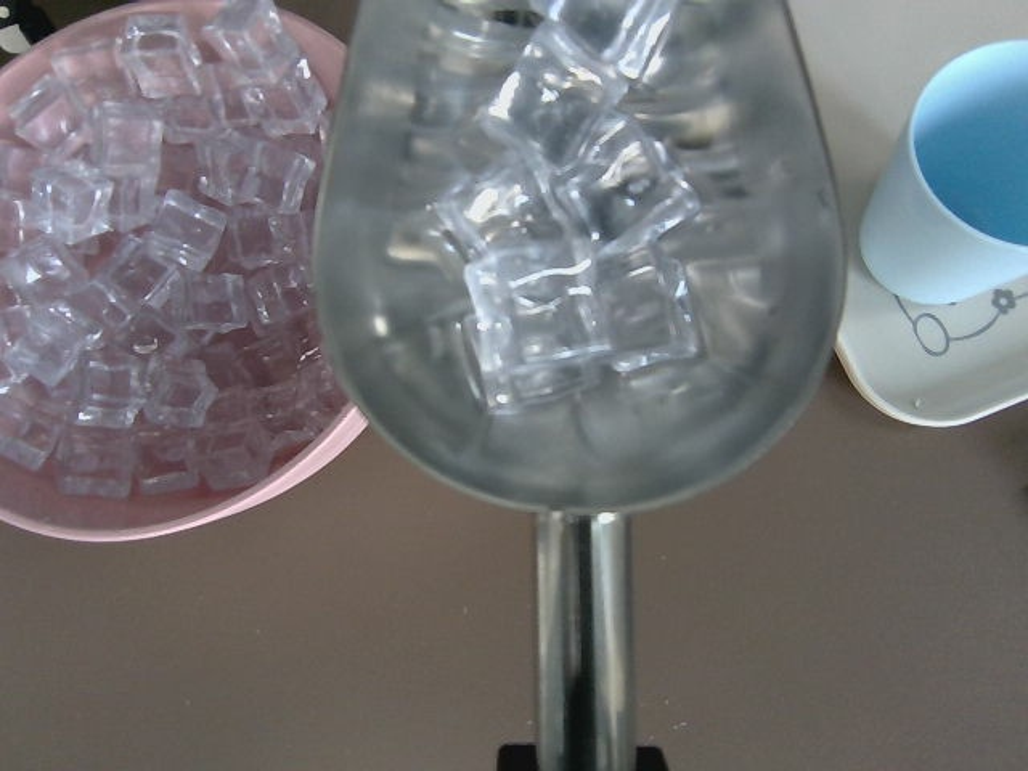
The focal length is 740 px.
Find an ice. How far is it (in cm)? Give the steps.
Position in the image: (73, 191)
Edge pixels: (72, 161), (72, 243)
Apparent size = 243 - 161 = 82 px
Actual size ≈ 3.1 cm
Distance from the camera = focal length * actual size / apparent size = 740 * 3.1 / 82 = 28.0 cm
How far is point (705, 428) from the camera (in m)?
0.141
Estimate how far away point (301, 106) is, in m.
0.276
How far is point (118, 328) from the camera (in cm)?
29.3
